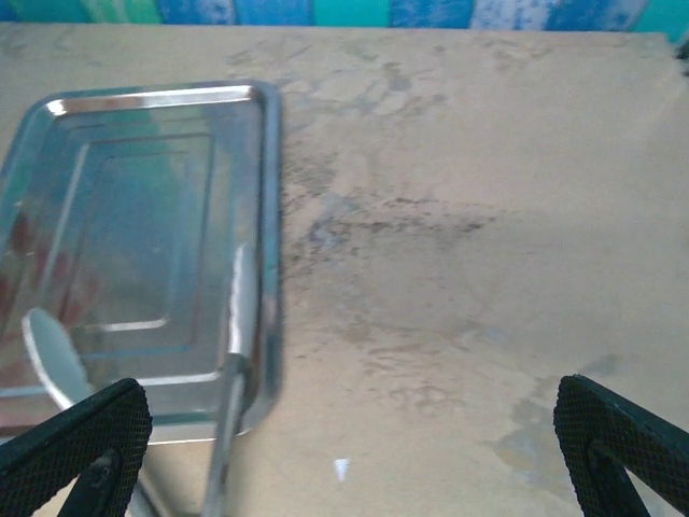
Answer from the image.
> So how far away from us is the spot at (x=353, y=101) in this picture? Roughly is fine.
17 inches.
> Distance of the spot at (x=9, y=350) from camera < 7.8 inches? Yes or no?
No.
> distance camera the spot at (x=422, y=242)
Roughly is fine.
14 inches.
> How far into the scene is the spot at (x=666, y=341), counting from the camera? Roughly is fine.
12 inches.
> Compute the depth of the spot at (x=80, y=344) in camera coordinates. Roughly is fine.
13 inches.
